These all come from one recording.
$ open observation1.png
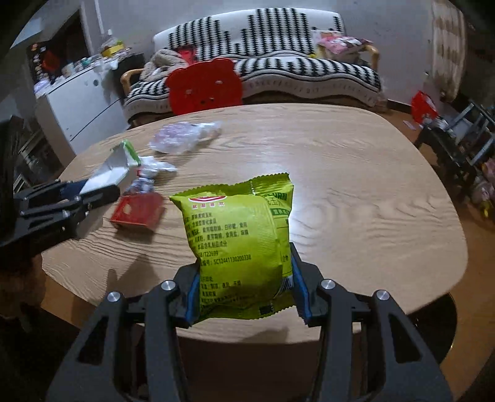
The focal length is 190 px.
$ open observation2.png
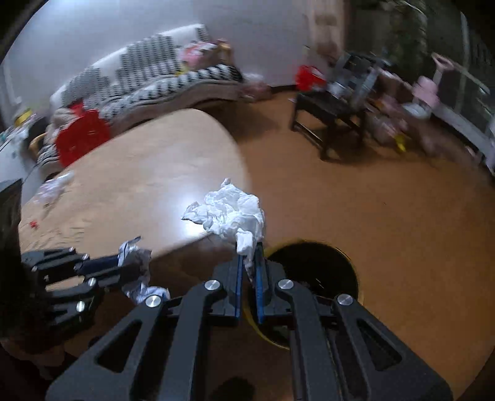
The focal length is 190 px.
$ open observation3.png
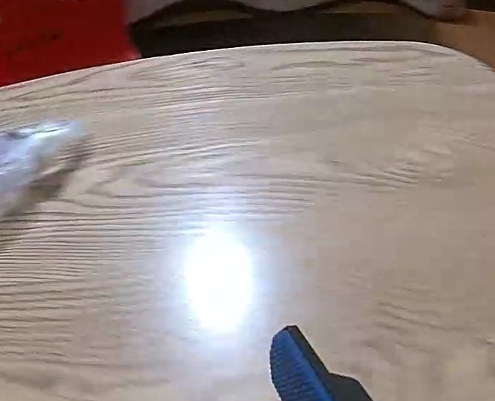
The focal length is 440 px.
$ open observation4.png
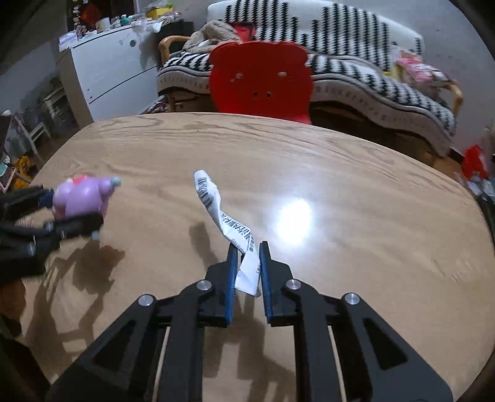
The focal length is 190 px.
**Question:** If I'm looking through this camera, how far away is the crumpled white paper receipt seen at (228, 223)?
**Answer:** It's roughly 0.123 metres from the lens.

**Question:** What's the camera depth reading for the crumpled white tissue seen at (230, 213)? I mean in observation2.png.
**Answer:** Maybe 0.130 metres.

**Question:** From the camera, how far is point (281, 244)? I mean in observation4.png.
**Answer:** About 0.163 metres from the camera.

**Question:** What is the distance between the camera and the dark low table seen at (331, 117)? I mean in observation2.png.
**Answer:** The camera is 0.830 metres from the dark low table seen at (331, 117).

